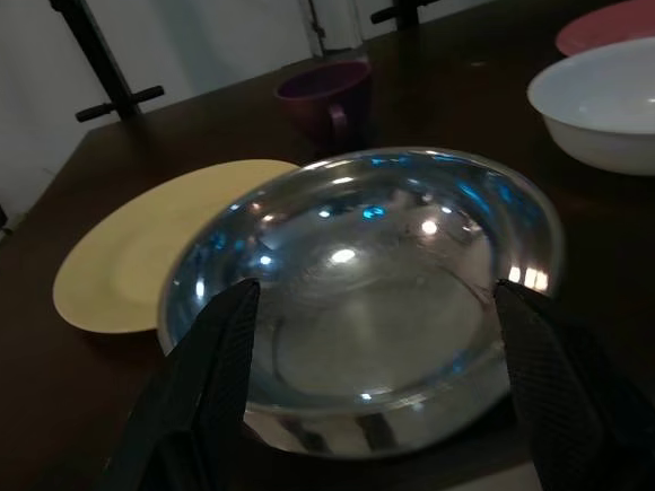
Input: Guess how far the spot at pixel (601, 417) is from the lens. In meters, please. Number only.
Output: 0.066
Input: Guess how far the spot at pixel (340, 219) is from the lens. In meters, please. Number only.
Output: 0.249
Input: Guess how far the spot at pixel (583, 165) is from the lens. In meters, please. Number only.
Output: 0.306
